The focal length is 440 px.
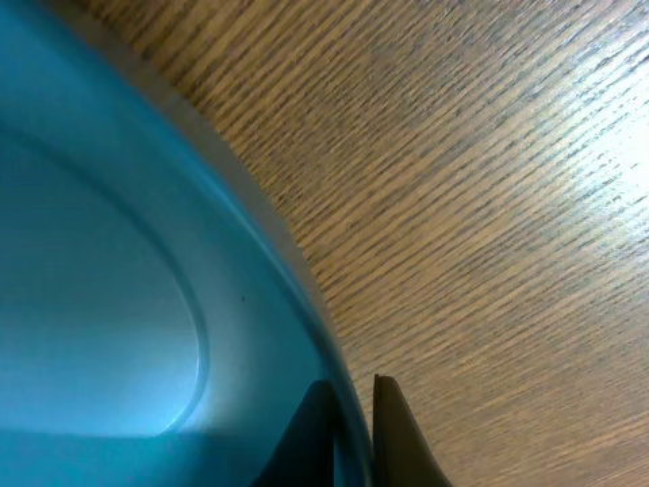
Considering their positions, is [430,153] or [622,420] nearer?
[430,153]

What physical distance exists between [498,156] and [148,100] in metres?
0.07

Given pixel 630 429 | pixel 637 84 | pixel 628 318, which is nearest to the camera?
pixel 637 84

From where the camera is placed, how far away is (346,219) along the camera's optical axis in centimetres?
9.6

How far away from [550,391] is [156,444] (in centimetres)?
11.6

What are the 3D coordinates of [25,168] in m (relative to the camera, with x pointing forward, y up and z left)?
(0.091, 0.015, 0.061)

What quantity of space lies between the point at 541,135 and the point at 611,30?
0.069ft

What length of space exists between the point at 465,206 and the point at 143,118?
2.66 inches

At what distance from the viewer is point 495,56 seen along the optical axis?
79 mm

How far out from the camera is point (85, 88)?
0.08m

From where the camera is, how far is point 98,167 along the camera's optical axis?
9.0 centimetres

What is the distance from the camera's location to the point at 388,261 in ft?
0.33

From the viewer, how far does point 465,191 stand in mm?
92

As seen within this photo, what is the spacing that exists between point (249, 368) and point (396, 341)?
39 mm

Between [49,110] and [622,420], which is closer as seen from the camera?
[49,110]

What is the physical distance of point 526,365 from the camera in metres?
0.12

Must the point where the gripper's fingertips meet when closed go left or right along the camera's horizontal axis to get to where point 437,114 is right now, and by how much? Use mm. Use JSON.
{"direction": "right", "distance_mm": 18}

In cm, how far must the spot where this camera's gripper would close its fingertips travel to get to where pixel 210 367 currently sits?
4.0

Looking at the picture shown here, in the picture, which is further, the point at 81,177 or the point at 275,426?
the point at 275,426

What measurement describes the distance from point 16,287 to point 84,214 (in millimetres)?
29

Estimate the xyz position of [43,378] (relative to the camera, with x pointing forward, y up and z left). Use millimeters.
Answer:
(121, -37, 76)

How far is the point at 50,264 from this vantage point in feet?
0.34

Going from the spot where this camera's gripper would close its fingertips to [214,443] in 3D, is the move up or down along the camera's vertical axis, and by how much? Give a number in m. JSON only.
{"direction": "down", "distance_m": 0.023}

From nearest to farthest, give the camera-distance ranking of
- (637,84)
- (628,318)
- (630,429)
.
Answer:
(637,84)
(628,318)
(630,429)

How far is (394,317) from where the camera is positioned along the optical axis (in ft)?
0.36

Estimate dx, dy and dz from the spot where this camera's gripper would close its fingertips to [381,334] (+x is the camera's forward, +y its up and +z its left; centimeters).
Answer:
(1.8, 1.1, -1.1)

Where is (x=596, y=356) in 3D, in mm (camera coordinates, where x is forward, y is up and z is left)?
(116, -31, -74)
